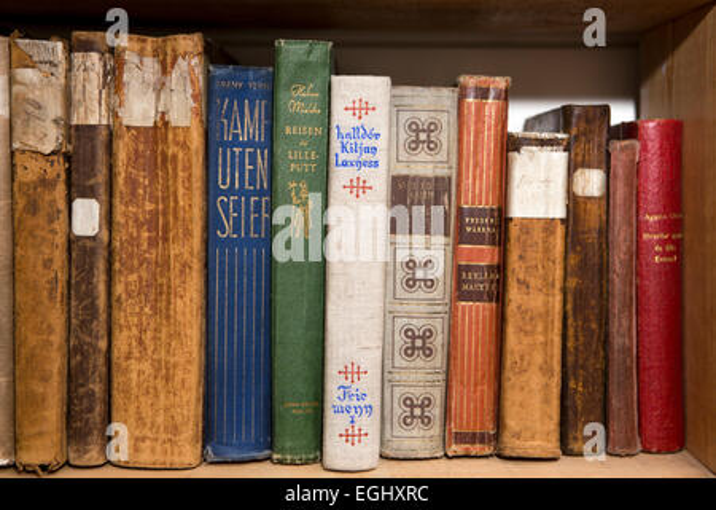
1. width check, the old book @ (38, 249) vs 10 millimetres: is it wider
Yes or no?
yes
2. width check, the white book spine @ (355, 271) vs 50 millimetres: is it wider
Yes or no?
no
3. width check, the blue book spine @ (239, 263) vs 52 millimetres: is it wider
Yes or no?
no
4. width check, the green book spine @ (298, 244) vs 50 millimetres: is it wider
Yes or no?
no
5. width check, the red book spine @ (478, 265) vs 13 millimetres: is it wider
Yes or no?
yes
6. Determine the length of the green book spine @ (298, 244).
210 millimetres end to end.
